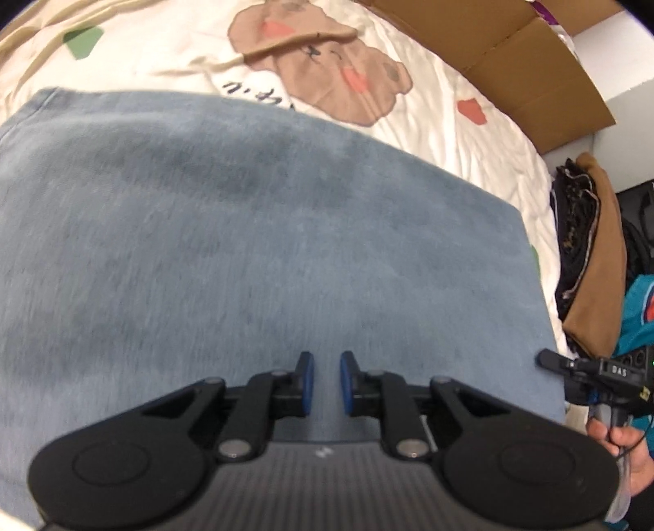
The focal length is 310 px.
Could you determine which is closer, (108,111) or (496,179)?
(108,111)

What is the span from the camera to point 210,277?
14.4cm

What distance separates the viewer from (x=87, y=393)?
102 millimetres

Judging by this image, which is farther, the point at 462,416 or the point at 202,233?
the point at 202,233

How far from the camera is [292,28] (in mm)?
228

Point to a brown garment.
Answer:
[601,262]

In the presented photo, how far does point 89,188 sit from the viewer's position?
10.7 cm

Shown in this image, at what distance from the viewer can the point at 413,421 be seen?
7.0 cm

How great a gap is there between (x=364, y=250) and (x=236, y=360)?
0.340ft

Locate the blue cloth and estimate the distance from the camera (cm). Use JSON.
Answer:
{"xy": [262, 253], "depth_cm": 16.0}

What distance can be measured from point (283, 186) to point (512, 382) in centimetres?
24.5

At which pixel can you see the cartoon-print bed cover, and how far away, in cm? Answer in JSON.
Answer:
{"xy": [429, 74], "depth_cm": 32.8}

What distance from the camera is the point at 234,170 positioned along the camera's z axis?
6.12 inches

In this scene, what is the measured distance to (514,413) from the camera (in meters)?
0.066

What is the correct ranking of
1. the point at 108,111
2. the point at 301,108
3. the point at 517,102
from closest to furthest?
the point at 108,111
the point at 301,108
the point at 517,102

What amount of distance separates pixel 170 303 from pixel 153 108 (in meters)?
0.114

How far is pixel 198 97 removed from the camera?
14.6 cm

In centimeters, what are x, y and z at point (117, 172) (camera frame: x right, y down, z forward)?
(-10.2, -5.7, 11.6)

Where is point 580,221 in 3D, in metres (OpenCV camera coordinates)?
(0.410, -0.106, 0.346)

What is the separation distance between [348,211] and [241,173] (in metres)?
0.071
